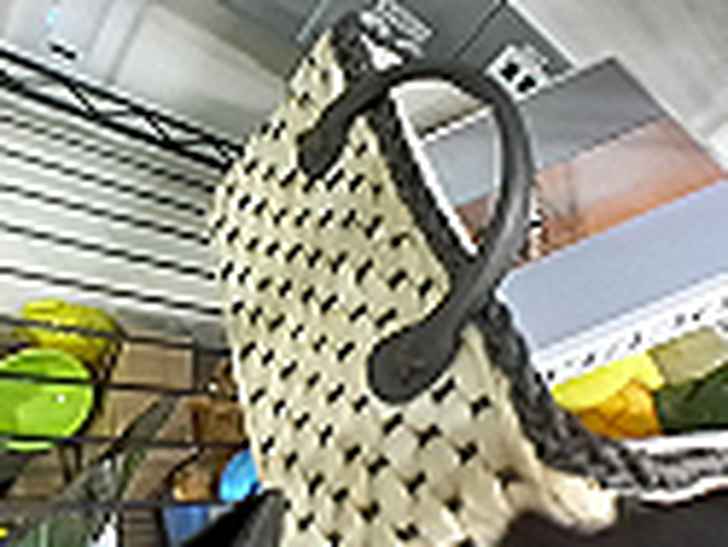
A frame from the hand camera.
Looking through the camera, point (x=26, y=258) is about 593 mm away.
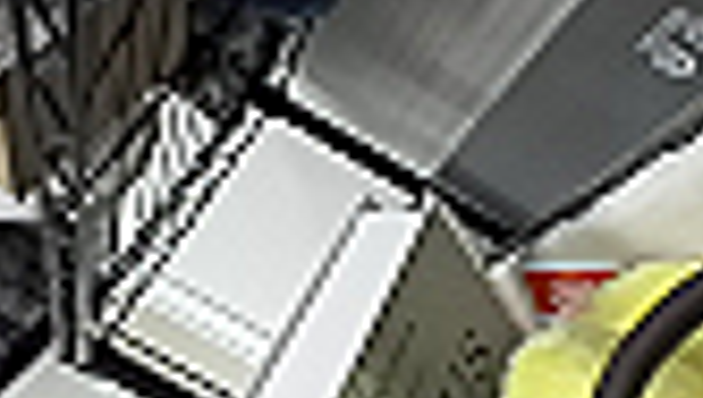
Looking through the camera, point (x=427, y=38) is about 724 mm away.
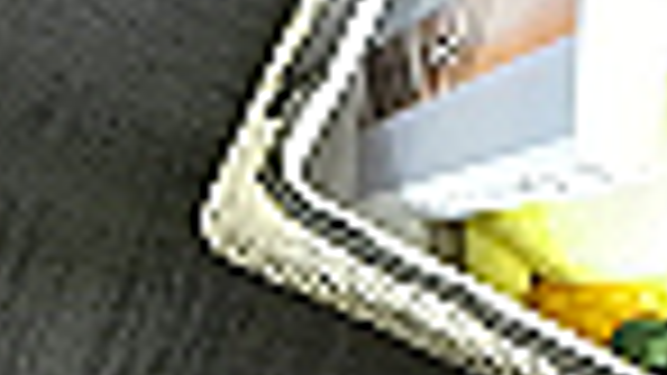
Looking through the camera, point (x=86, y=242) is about 545 mm away.
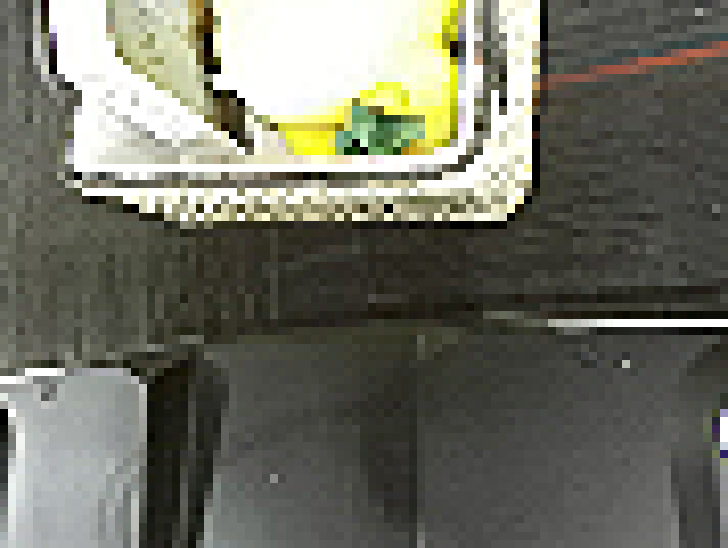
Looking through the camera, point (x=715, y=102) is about 610 mm away.
